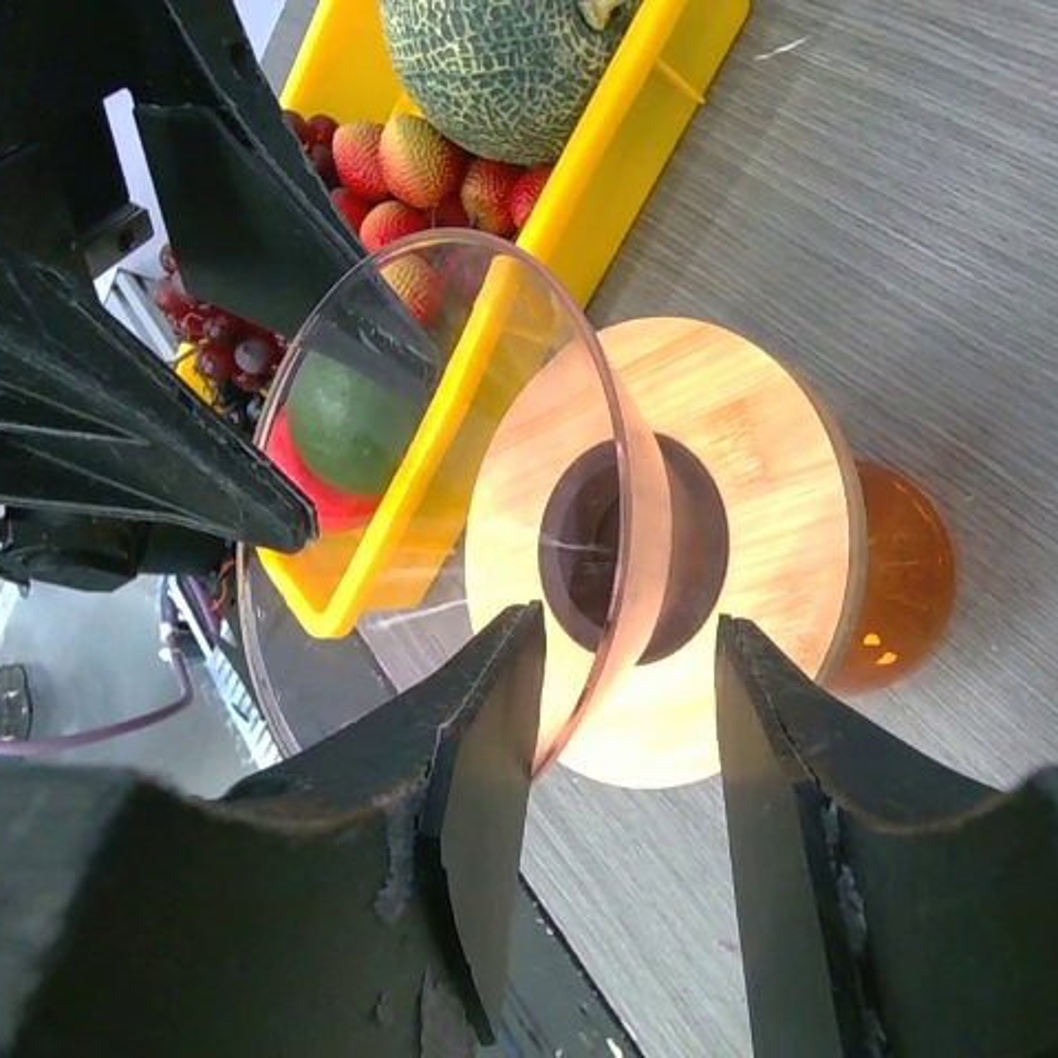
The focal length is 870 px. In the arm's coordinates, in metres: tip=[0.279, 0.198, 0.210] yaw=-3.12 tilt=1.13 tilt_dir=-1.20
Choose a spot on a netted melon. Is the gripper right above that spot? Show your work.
Netted melon: pixel (503, 76)
Going straight down, the gripper lands at: (630, 632)
Offset right in the picture ≈ -0.136 m
Offset up in the picture ≈ 0.220 m
Picture right, in the arm's axes = (cos(yaw), sin(yaw)) = (cos(-3.12), sin(-3.12)) = (-1.000, -0.022)
Picture up, in the arm's axes = (-sin(yaw), cos(yaw)) = (0.022, -1.000)
Move = offset right · picture right + offset up · picture up = -0.136 · (-1.000, -0.022) + 0.220 · (0.022, -1.000) = (0.141, -0.217) m
Target = tip + move = (0.279, 0.198) + (0.141, -0.217) = (0.420, -0.019) m
Distance to move = √(0.141² + (-0.217)²) = 0.259 m
Lined up (within 0.02 m)? 0.259 ≥ 0.02, so no
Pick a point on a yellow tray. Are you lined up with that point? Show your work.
Yellow tray: pixel (378, 567)
Going straight down, the gripper lands at: (630, 632)
Offset right in the picture ≈ -0.095 m
Offset up in the picture ≈ 0.017 m
Picture right, in the arm's axes = (cos(yaw), sin(yaw)) = (cos(-3.12), sin(-3.12)) = (-1.000, -0.022)
Picture up, in the arm's axes = (-sin(yaw), cos(yaw)) = (0.022, -1.000)
Move = offset right · picture right + offset up · picture up = -0.095 · (-1.000, -0.022) + 0.017 · (0.022, -1.000) = (0.095, -0.015) m
Target = tip + move = (0.279, 0.198) + (0.095, -0.015) = (0.374, 0.183) m
Distance to move = √(0.095² + (-0.015)²) = 0.096 m
Lined up (within 0.02 m)? 0.096 ≥ 0.02, so no
